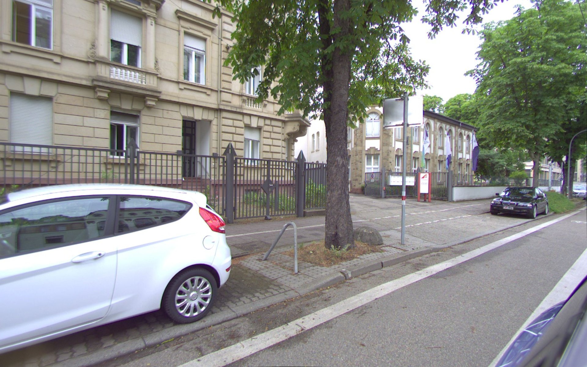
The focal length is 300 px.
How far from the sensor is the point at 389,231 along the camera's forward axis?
8924 millimetres

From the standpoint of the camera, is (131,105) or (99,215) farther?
(131,105)

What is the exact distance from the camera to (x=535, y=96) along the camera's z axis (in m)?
16.7

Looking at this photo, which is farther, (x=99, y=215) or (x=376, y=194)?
(x=376, y=194)

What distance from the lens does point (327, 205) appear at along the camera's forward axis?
616 centimetres

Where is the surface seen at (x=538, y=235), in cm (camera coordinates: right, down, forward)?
(737, 157, 900)

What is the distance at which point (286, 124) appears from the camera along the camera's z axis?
59.0 ft

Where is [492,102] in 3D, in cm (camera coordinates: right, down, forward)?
(1238, -454, 1854)

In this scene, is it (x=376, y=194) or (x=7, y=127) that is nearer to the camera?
(x=7, y=127)

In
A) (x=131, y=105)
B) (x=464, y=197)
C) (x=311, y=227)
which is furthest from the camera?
(x=464, y=197)

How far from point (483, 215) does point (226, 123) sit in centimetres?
1281

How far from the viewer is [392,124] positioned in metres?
7.41

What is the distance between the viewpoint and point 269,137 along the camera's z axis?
17.2 meters

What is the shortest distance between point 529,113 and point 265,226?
56.5 ft

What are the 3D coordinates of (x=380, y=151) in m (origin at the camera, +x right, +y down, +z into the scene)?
(7.70, -2.35, 25.80)

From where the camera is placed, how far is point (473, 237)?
849 cm

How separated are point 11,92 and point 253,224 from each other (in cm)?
957

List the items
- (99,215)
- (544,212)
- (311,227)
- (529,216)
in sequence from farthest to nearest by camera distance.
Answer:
(544,212) > (529,216) > (311,227) > (99,215)

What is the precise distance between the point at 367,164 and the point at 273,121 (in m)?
12.0

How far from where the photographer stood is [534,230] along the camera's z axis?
9.75m

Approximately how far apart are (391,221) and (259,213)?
4781mm

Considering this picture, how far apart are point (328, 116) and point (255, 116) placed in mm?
10857

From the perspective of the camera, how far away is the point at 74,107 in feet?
37.5
